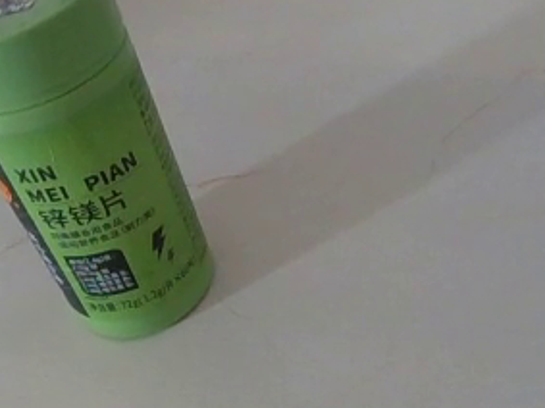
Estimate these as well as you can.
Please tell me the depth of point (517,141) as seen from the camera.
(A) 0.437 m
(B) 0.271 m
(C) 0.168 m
B
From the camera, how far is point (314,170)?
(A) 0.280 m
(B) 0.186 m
A
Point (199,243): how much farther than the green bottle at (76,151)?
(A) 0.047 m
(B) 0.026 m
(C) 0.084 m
A
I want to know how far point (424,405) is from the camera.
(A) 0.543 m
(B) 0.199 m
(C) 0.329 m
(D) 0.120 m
B
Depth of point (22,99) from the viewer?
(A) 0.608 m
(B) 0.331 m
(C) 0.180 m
C
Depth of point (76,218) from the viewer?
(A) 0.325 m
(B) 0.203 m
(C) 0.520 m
B
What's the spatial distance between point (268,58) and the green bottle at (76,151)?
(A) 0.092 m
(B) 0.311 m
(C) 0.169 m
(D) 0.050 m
C
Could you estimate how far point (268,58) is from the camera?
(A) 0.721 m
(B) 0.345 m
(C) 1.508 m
B
